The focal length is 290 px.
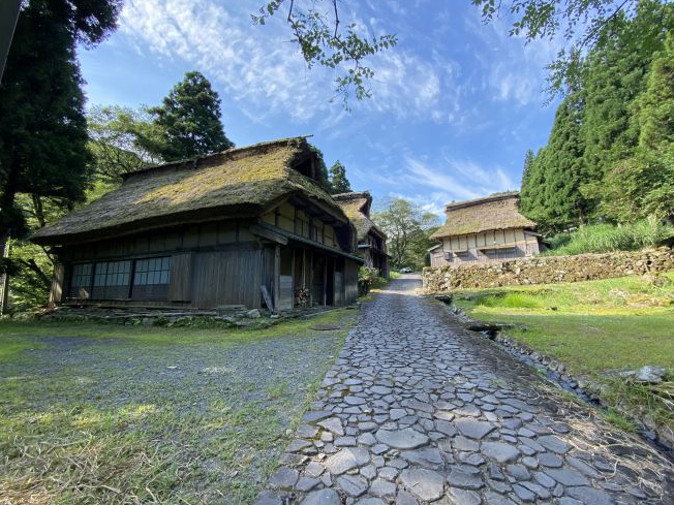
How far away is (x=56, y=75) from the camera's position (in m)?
9.87

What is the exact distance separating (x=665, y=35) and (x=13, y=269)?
801 inches

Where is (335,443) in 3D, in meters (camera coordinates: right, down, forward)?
(-0.01, 1.53, 2.37)

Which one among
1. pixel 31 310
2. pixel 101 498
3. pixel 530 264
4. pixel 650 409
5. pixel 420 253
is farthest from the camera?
pixel 420 253

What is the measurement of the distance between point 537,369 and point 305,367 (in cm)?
336

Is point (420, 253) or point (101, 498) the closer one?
point (101, 498)

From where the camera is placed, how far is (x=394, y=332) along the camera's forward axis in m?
6.90

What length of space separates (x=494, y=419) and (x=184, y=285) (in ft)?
30.0

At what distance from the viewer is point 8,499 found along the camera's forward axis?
173 centimetres

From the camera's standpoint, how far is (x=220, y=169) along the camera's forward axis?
12392 millimetres

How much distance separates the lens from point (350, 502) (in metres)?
1.74

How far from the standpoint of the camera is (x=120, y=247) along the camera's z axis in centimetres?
1102

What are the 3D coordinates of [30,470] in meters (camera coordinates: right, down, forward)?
(-2.00, 1.43, 2.00)

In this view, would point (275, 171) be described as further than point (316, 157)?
No

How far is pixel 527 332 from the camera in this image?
5885 mm

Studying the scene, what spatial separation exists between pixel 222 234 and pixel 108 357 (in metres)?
4.78

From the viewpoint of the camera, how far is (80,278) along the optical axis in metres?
11.9

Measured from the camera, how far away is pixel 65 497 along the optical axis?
1727mm

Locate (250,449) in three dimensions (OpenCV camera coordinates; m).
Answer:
(-0.65, 1.48, 2.25)

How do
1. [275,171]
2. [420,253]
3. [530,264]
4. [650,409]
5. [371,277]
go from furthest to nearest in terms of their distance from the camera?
[420,253]
[371,277]
[530,264]
[275,171]
[650,409]

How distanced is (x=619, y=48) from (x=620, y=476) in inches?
271

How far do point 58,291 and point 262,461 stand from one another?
48.8 ft

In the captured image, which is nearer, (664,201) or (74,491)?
(74,491)
